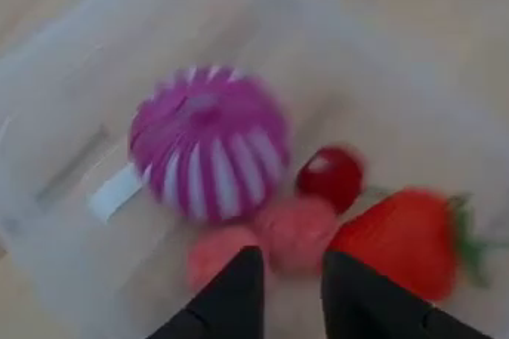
(1) Is the cherry located at column 330, row 176 or is the strawberry located at column 407, row 242 the farther one from the camera?
Solution: the cherry
(2) How far is the purple striped ball located at column 212, row 141 located from the cherry located at column 330, row 176?
Solution: around 44 mm
(3) Any idea how wide the purple striped ball located at column 212, row 141 is?
Solution: around 52 mm
(4) Give me the width of the cherry located at column 330, row 176, please.
Solution: around 22 mm
(5) How far away does the purple striped ball located at column 212, row 141 sit from the point where this was shot?
Solution: around 148 mm
